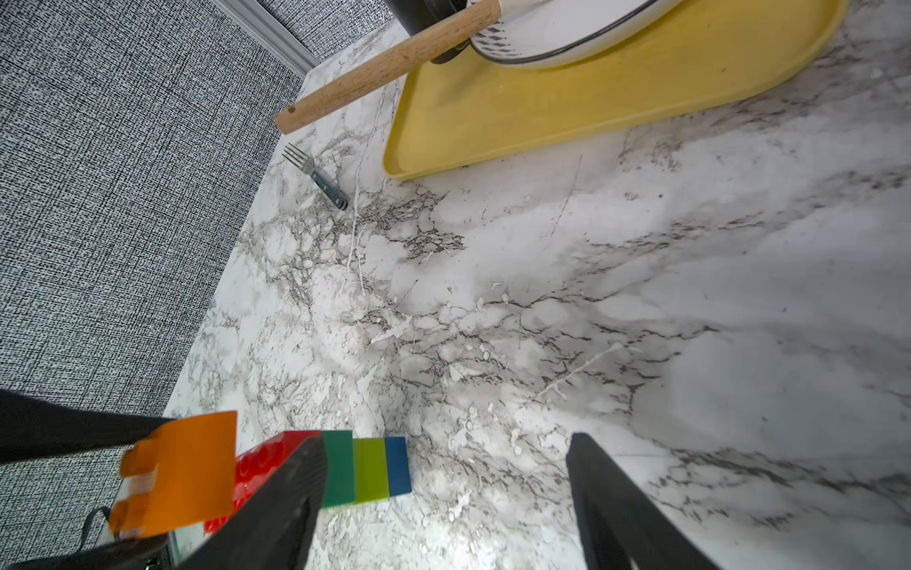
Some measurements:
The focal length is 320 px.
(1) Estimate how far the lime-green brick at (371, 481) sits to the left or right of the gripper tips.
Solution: Roughly 4 centimeters left.
